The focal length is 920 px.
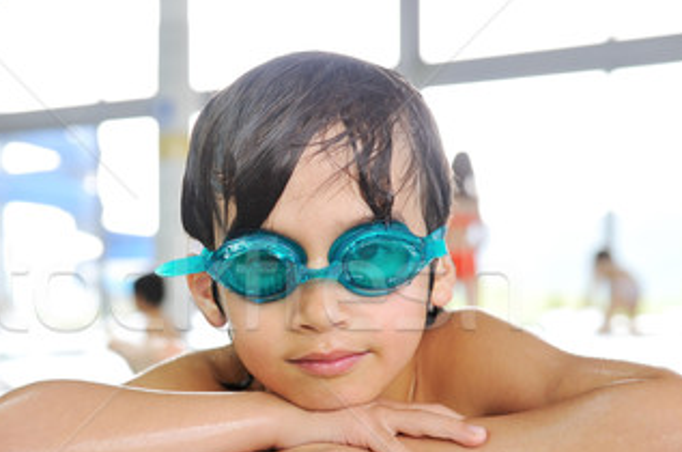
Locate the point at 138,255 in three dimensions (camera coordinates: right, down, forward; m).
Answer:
(-3.13, 0.44, 13.97)

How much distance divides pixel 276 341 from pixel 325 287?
11cm

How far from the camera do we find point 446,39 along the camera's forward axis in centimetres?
1273

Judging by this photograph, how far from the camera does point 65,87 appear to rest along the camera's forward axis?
13.4 m

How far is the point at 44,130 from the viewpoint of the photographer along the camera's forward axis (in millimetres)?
14115

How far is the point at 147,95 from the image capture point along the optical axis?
42.3ft

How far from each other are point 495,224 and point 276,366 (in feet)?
34.2

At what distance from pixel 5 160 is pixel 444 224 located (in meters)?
14.1

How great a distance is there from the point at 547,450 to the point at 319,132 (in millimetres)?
523

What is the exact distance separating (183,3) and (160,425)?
9.12 m

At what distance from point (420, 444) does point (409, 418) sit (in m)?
0.04

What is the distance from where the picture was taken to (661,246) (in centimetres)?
1253

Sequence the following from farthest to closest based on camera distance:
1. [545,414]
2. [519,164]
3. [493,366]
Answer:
[519,164], [493,366], [545,414]

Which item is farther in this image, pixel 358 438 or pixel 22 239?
pixel 22 239

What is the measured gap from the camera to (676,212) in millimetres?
11753

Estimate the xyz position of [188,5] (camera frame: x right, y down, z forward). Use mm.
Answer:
(-1632, -2344, 9816)

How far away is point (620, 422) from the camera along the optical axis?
3.92ft

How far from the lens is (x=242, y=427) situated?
1.23 m

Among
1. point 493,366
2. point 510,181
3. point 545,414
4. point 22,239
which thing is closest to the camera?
point 545,414

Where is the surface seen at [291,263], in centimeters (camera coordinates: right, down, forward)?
(-7, 5, 128)

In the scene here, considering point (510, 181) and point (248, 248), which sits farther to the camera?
point (510, 181)

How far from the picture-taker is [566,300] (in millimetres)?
14152

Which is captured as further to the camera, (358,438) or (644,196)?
(644,196)
